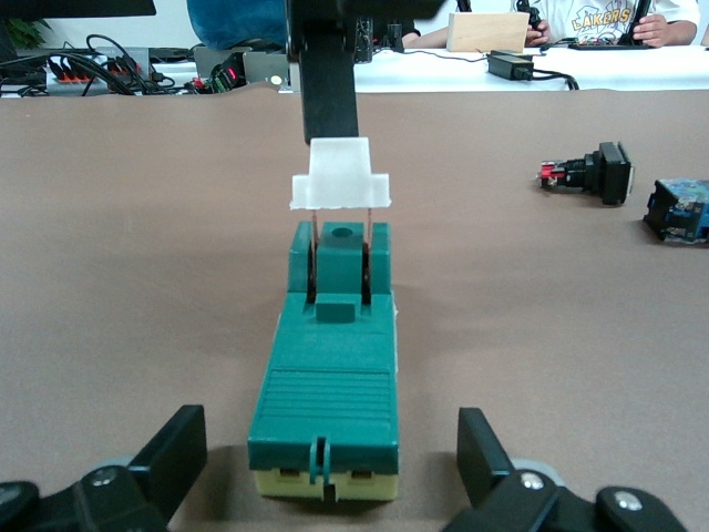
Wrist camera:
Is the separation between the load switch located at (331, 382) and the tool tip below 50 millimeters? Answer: Yes.
